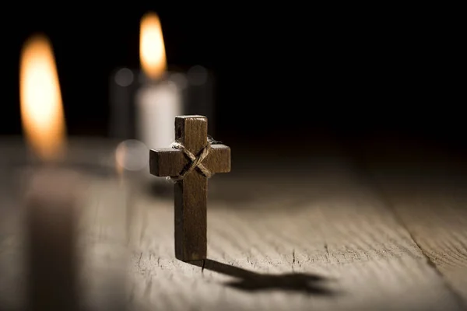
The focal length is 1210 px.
[INFO] length (the wooden cross located at (190, 181)) (cm): 5.3
[INFO] less depth (the candle wax body located at (157, 113) vs the cross arm): cross arm
[INFO] distance between the wooden cross located at (190, 181) and the white candle located at (156, 89) (cm): 13.8
[INFO] max dimension of the cross arm (cm): 2.9
[INFO] deeper of the string knot on cross located at (192, 161) and the white candle located at (156, 89): white candle
[INFO] width of the white candle located at (156, 89) in scene (cm): 1.9
[INFO] the wooden cross located at (190, 181) depth value (cm): 44.1
